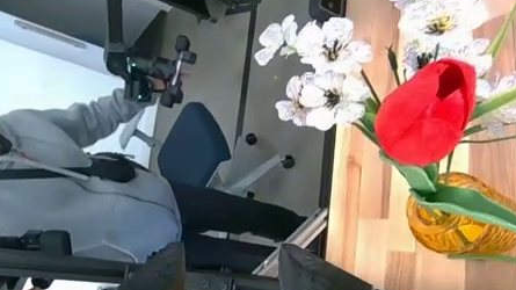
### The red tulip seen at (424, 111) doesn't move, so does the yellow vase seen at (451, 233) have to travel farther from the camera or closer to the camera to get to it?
closer

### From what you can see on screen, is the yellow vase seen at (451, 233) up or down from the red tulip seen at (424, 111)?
down

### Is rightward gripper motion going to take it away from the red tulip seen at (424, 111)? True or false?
false

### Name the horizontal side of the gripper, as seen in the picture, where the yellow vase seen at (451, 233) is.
right

